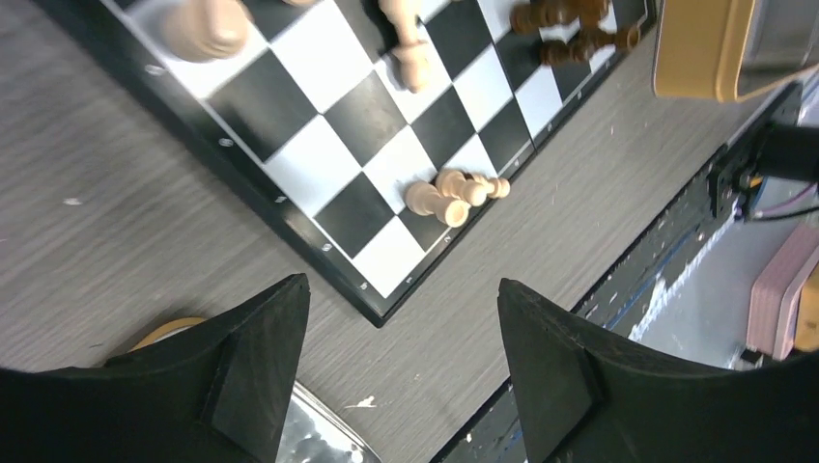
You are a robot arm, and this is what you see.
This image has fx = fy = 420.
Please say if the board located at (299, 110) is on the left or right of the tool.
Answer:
left
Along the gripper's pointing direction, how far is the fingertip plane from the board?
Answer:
2.5in
